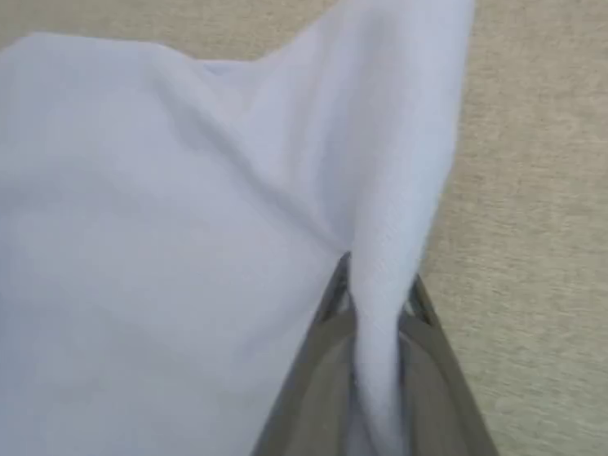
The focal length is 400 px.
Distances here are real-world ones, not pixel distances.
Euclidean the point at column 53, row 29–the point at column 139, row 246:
17.0 cm
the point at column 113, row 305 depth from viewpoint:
15.6 cm
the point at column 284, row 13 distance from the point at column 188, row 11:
5.5 cm
